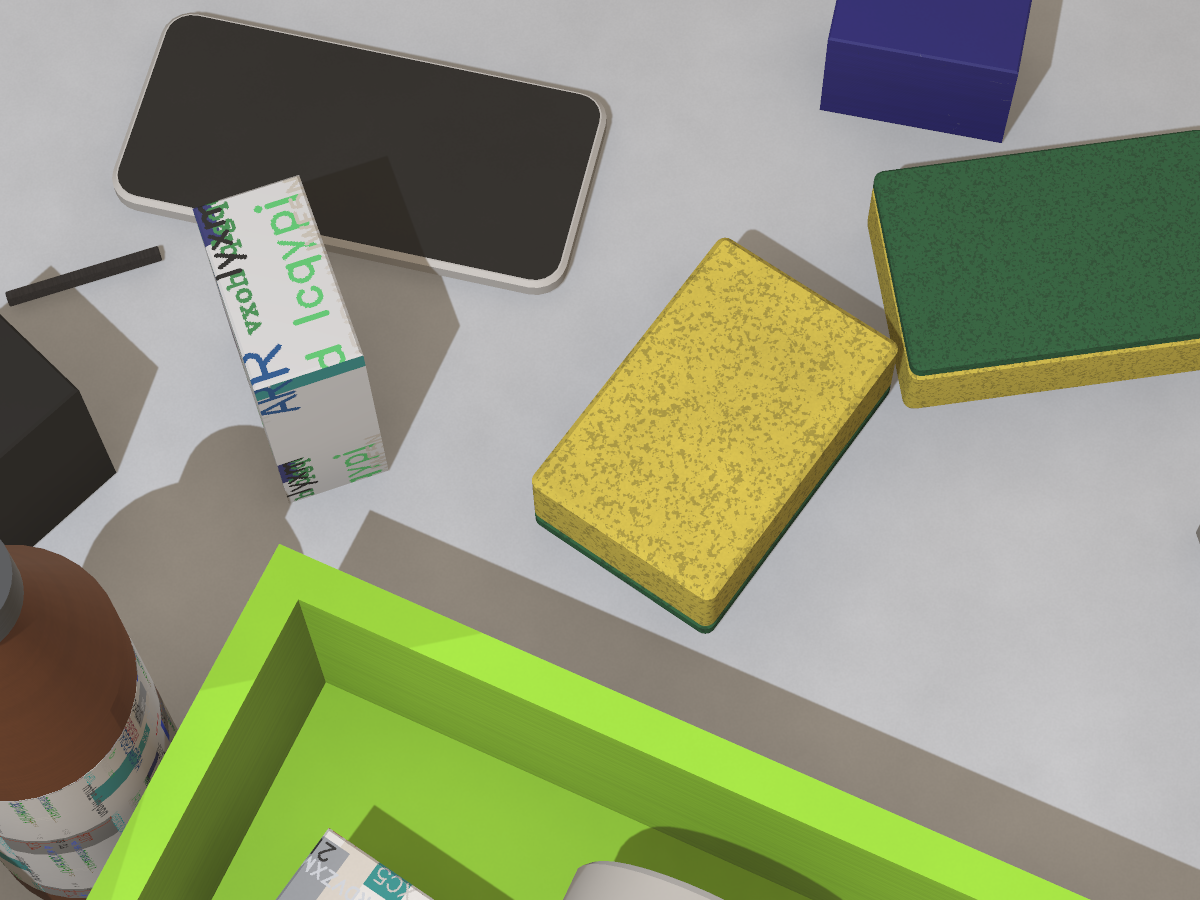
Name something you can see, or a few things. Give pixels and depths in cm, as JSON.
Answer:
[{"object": "block", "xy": [926, 63], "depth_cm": 86.3}, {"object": "sponge", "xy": [714, 434], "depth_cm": 82.4}]

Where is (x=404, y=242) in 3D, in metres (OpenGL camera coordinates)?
(-0.061, 0.065, -0.877)

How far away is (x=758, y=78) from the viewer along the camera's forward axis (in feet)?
2.979

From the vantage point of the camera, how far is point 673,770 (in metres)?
0.746

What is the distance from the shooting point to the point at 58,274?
88.4 centimetres

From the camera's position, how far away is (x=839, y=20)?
86.5cm

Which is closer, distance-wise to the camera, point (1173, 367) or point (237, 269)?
point (237, 269)

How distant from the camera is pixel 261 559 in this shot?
846 millimetres

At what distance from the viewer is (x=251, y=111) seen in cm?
89.6

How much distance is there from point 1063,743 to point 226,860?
245mm

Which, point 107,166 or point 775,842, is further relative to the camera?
point 107,166

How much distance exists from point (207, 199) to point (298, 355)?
12.6cm

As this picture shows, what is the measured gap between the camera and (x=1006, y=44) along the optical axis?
860mm

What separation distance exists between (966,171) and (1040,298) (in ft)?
0.156

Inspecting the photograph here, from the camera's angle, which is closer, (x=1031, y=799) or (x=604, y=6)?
(x=1031, y=799)

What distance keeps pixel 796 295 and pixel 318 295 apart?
0.489ft

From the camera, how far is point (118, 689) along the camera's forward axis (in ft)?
2.266

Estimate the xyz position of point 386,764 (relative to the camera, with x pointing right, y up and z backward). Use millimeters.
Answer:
(-62, -92, -817)
